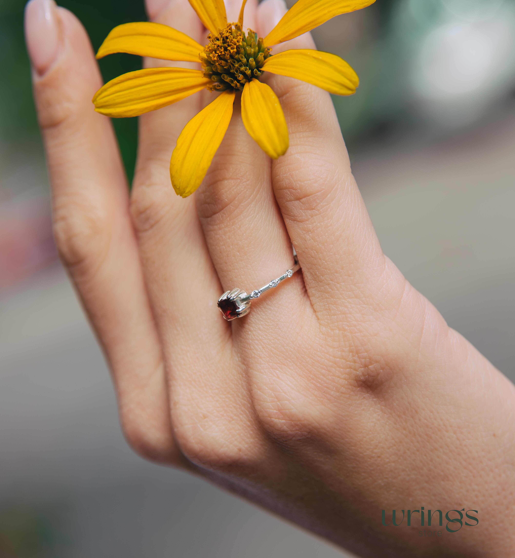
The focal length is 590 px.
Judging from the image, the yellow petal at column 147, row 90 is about 25 mm long.
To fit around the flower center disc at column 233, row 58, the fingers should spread 15 mm.
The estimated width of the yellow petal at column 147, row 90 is 9 mm.
